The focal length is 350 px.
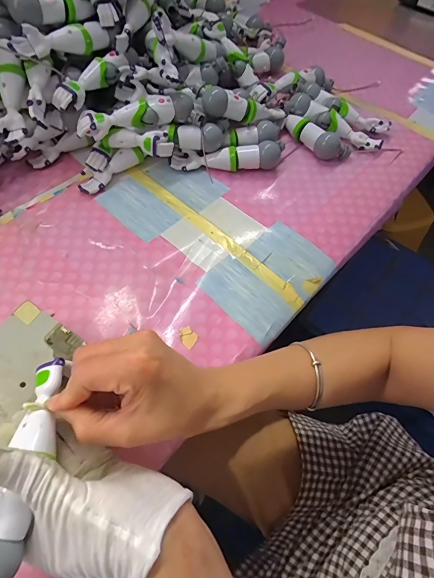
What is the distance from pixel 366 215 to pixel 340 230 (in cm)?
4.7

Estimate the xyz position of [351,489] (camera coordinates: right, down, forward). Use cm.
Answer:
(15.7, 23.5, 40.7)

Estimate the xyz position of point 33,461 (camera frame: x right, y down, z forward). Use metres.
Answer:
(-0.107, 0.101, 0.203)

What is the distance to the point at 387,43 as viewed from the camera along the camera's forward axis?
2.264 ft

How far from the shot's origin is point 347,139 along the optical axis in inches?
20.51

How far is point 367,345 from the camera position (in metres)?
0.325

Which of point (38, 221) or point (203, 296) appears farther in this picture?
point (38, 221)

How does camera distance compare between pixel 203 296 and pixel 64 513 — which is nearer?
pixel 64 513

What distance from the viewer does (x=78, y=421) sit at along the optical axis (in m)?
0.229

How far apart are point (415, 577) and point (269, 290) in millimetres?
261

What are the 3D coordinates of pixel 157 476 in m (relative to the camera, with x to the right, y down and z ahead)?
(-0.040, 0.126, 0.234)

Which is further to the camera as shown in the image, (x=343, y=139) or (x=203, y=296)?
(x=343, y=139)

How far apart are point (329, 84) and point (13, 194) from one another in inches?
19.87

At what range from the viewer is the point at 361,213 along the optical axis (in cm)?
46.3

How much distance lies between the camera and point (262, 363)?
300 mm

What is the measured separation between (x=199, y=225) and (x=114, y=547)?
334mm

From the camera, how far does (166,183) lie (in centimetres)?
47.7

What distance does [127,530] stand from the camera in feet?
0.637

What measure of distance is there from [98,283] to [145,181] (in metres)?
0.169

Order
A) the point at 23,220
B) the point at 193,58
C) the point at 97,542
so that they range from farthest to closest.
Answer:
the point at 193,58, the point at 23,220, the point at 97,542

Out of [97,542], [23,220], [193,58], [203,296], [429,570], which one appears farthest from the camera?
[193,58]

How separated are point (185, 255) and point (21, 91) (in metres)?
0.285

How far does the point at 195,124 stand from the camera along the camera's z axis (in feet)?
1.508
